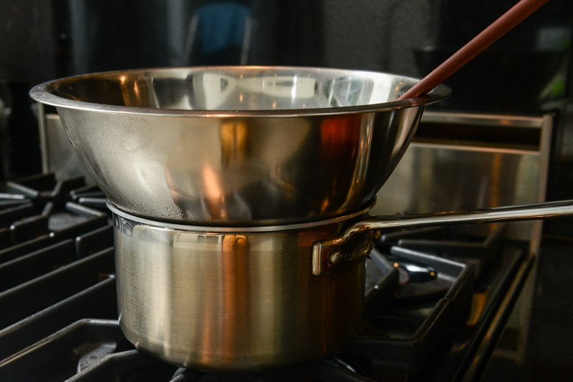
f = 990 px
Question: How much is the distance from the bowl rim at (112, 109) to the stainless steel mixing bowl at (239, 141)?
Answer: 8.4 cm.

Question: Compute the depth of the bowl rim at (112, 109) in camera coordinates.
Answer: 63.4 cm.

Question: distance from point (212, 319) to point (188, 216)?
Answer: 7.7 cm.

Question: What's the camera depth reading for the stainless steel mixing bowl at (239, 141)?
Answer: 63.6 cm.

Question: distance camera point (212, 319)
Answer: 69.6 cm.

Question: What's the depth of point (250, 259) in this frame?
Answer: 68.3 cm.

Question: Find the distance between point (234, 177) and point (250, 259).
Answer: 6.5 cm.

